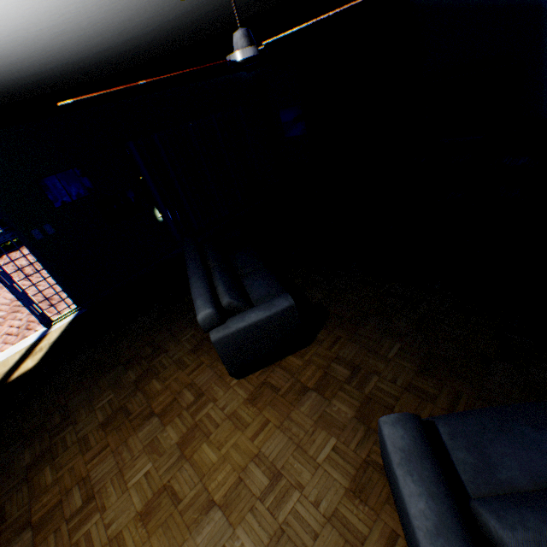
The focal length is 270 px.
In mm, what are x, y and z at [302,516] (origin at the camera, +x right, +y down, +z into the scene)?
(217, 1792, 2016)

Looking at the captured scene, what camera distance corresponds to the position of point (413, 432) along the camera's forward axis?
1.60 m

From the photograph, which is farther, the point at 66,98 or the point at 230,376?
the point at 66,98

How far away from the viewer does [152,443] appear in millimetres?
2803

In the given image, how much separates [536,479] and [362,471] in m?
1.10

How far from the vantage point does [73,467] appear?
2805 millimetres

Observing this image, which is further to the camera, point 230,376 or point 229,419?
point 230,376

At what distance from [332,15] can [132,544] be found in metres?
3.66

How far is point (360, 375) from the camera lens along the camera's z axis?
111 inches

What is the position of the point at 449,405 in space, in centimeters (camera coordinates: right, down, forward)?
(152, 115, 237)

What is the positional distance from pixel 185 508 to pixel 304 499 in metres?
1.00

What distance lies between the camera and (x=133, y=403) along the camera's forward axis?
10.8 ft

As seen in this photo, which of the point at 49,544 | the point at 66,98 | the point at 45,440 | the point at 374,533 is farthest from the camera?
the point at 66,98

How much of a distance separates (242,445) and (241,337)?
3.24 ft

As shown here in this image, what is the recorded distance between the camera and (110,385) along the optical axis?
3627 mm

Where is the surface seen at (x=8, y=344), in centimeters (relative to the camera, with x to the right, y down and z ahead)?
(-528, 142, 544)

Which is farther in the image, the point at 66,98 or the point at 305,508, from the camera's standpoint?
the point at 66,98

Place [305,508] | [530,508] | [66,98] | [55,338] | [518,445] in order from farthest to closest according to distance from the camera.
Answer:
[55,338] → [66,98] → [305,508] → [518,445] → [530,508]

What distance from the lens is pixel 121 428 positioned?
9.98 ft

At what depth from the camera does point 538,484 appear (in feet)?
4.61

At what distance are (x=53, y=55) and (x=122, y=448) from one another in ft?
11.5

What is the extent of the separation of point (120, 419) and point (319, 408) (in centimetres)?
230

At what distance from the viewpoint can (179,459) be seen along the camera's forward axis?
260cm
